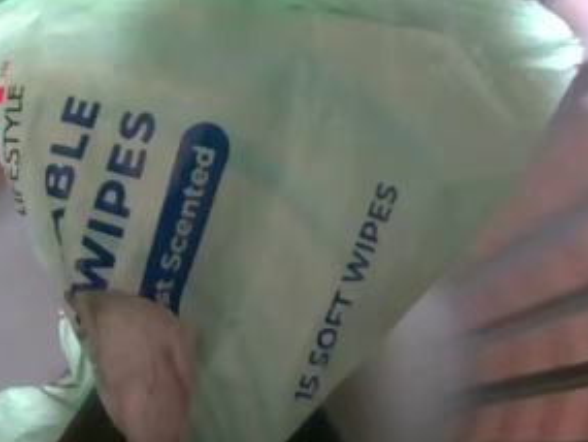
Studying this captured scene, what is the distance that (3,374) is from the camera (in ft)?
0.902

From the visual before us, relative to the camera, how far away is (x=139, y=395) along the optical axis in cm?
7.8

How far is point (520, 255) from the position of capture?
29.4cm

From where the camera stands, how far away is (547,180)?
26.7cm

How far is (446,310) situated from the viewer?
0.336m

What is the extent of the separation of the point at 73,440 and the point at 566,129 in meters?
0.218

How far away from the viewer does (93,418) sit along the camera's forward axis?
0.078 metres

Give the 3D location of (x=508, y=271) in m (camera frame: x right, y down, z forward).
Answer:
(0.088, 0.021, 0.302)

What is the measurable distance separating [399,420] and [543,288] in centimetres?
9.1

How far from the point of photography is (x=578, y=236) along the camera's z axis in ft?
0.887

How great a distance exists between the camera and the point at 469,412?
315 millimetres

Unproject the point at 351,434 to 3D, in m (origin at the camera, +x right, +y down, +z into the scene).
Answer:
(0.024, 0.096, 0.320)

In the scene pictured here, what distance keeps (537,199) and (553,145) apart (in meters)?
0.027

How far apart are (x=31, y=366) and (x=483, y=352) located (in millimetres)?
199

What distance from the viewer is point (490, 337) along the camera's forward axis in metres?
0.316

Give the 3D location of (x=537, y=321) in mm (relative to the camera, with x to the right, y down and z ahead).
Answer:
(96, 40, 294)
